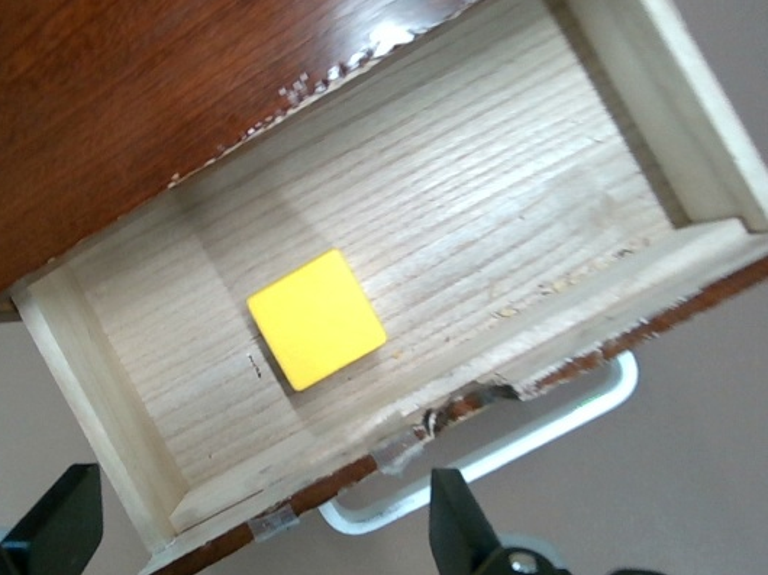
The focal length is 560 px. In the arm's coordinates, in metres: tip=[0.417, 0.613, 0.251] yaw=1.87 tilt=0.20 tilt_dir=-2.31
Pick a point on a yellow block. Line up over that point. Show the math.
Yellow block: pixel (315, 317)
Spot straight below the gripper: (313, 402)
Offset right in the image ≈ 0.006 m
Offset up in the image ≈ 0.046 m
Image right, in the arm's axes = (cos(yaw), sin(yaw)) = (cos(1.87), sin(1.87)) = (-0.295, 0.956)
Image up, in the arm's axes = (-sin(yaw), cos(yaw)) = (-0.956, -0.295)
Move = offset right × image right + offset up × image up = 0.006 × (-0.295, 0.956) + 0.046 × (-0.956, -0.295) = (-0.046, -0.008) m
New position = tip + move = (0.417, 0.613) + (-0.046, -0.008) = (0.371, 0.605) m
Distance to move = √((-0.046)² + (-0.008)²) = 0.047 m
Already lined up (within 0.02 m)? 0.047 ≥ 0.02, so no
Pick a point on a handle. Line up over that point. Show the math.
Handle: pixel (354, 522)
Spot straight below the gripper: (313, 402)
Offset right in the image ≈ 0.021 m
Offset up in the image ≈ -0.054 m
Image right, in the arm's axes = (cos(yaw), sin(yaw)) = (cos(1.87), sin(1.87)) = (-0.295, 0.956)
Image up, in the arm's axes = (-sin(yaw), cos(yaw)) = (-0.956, -0.295)
Move = offset right × image right + offset up × image up = 0.021 × (-0.295, 0.956) + (-0.054) × (-0.956, -0.295) = (0.045, 0.036) m
New position = tip + move = (0.417, 0.613) + (0.045, 0.036) = (0.462, 0.649) m
Distance to move = √(0.045² + 0.036²) = 0.058 m
Already lined up (within 0.02 m)? 0.058 ≥ 0.02, so no
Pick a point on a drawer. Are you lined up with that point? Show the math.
Drawer: pixel (533, 177)
Spot straight below the gripper: (313, 402)
Offset right in the image ≈ 0.120 m
Offset up in the image ≈ 0.118 m
Image right, in the arm's axes = (cos(yaw), sin(yaw)) = (cos(1.87), sin(1.87)) = (-0.295, 0.956)
Image up, in the arm's axes = (-sin(yaw), cos(yaw)) = (-0.956, -0.295)
Move = offset right × image right + offset up × image up = 0.120 × (-0.295, 0.956) + 0.118 × (-0.956, -0.295) = (-0.148, 0.080) m
New position = tip + move = (0.417, 0.613) + (-0.148, 0.080) = (0.269, 0.693) m
Distance to move = √((-0.148)² + 0.080²) = 0.168 m
Lined up (within 0.02 m)? 0.168 ≥ 0.02, so no
